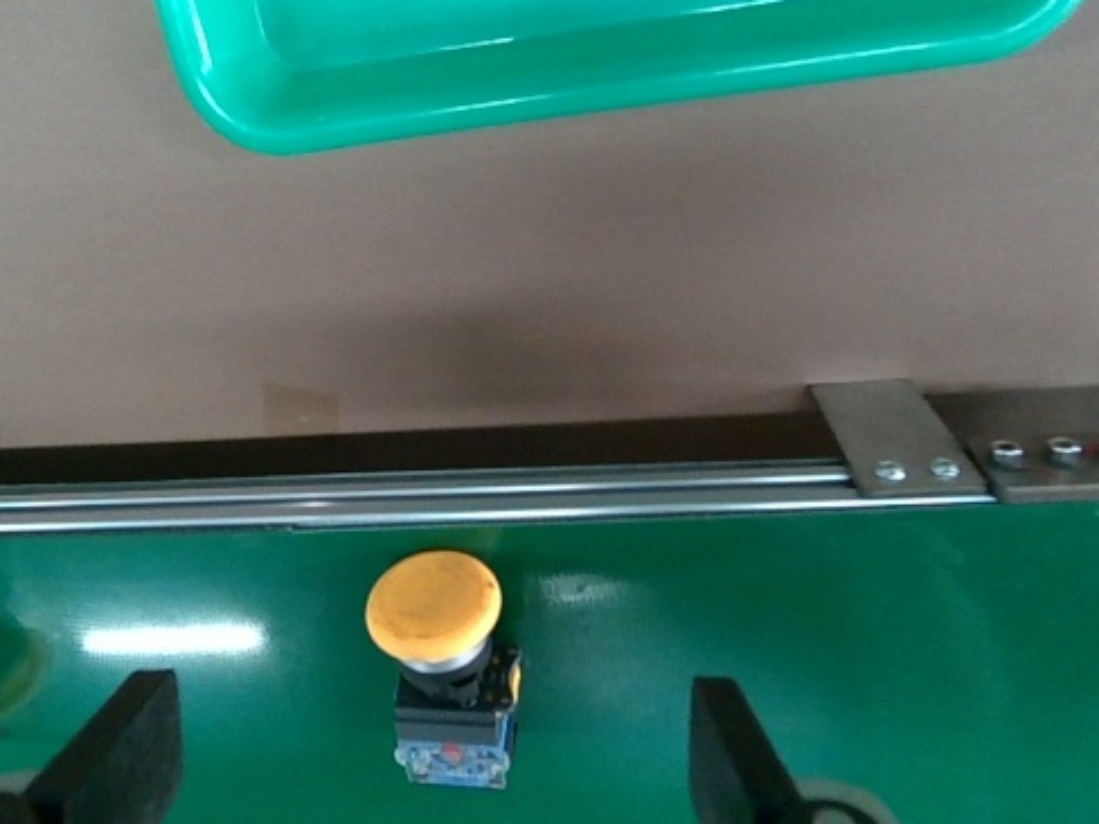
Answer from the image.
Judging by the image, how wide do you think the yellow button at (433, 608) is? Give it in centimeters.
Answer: Approximately 4 centimeters
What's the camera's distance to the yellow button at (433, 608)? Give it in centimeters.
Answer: Approximately 25 centimeters
